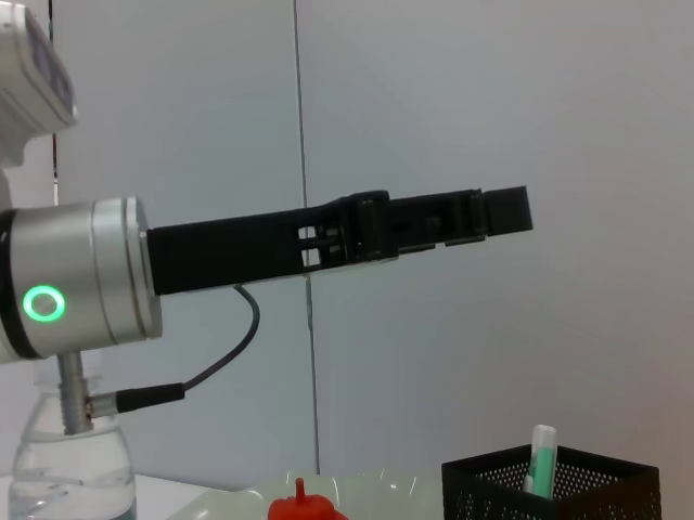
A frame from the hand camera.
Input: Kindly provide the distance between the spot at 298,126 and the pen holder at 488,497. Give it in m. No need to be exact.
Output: Going straight from the spot at 298,126 to the pen holder at 488,497 covers 0.43 metres.
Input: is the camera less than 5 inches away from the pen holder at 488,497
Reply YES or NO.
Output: NO
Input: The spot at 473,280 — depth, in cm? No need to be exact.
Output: The depth of the spot at 473,280 is 53 centimetres.
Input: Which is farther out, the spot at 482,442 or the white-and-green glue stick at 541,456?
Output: When the spot at 482,442 and the white-and-green glue stick at 541,456 are compared by camera distance, the farther is the spot at 482,442.
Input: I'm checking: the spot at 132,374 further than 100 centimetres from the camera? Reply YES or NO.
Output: NO
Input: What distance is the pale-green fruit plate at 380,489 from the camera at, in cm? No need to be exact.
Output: The camera sees the pale-green fruit plate at 380,489 at a depth of 49 centimetres.
